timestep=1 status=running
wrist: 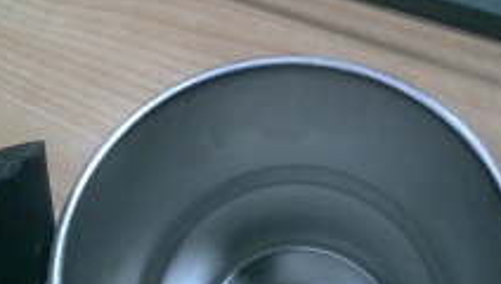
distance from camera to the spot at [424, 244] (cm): 11.3
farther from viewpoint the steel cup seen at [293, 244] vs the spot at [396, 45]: spot at [396, 45]
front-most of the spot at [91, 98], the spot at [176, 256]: spot at [176, 256]
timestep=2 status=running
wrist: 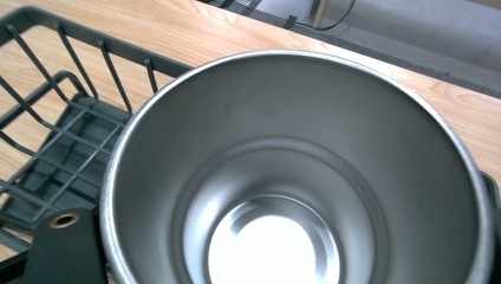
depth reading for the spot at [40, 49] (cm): 26.2
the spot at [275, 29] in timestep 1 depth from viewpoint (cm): 22.8
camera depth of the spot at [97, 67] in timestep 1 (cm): 22.8
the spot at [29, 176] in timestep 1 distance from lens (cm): 7.8
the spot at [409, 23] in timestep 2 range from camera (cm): 162.9
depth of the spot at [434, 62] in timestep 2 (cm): 144.0
